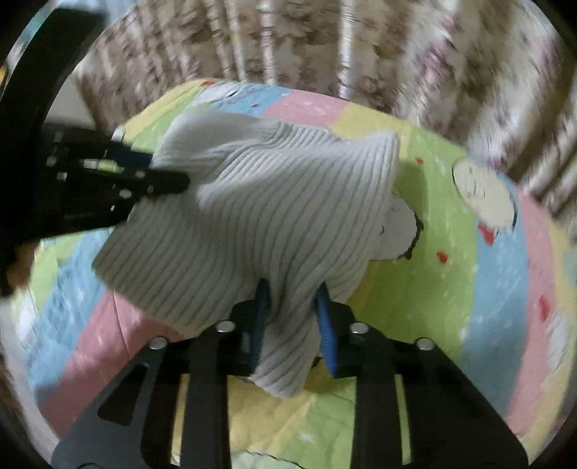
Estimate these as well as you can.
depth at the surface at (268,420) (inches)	5
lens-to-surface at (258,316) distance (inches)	4
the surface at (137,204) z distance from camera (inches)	5
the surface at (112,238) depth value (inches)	5
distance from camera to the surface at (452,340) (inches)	6
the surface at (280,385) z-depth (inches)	4
